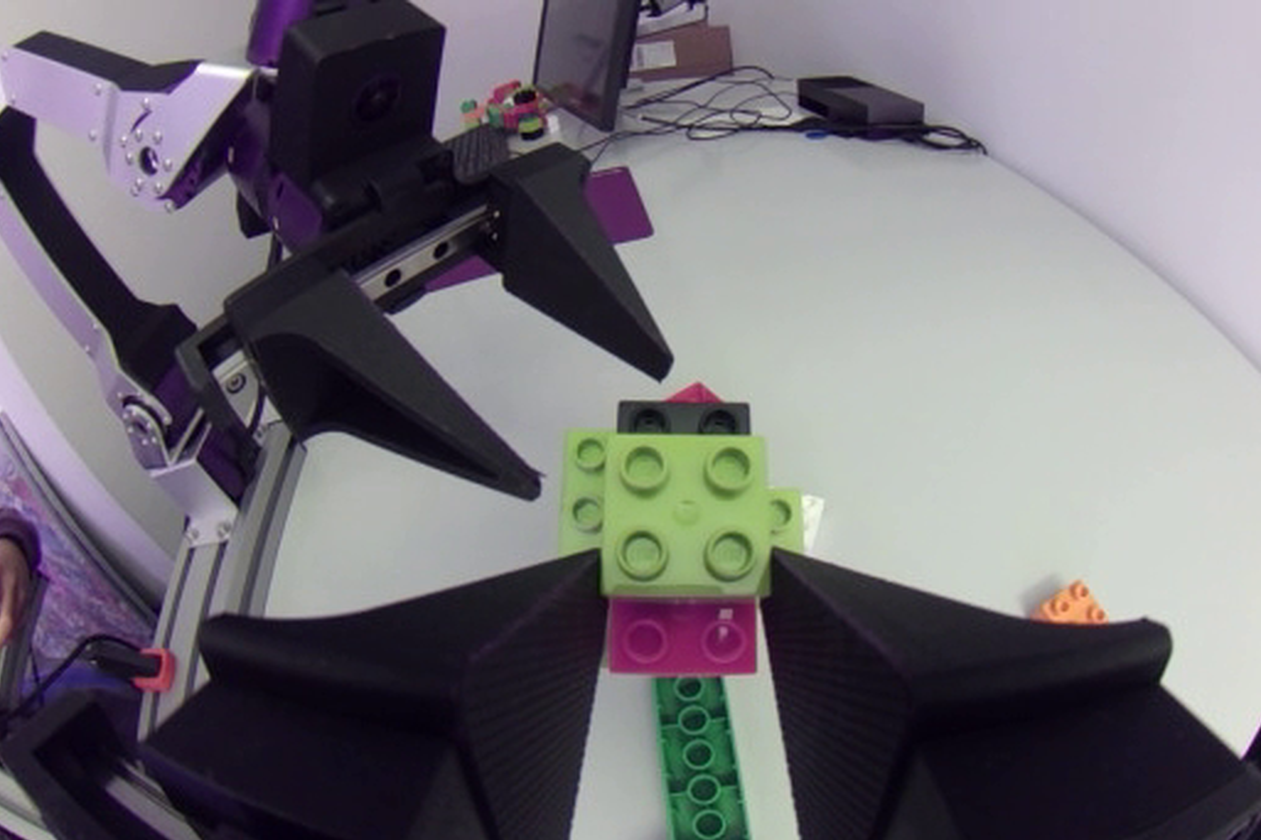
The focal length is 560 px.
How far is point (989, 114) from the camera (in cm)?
69.1
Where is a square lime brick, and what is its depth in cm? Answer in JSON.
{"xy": [684, 526], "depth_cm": 10.2}
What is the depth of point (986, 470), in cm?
31.1
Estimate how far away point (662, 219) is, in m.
0.594
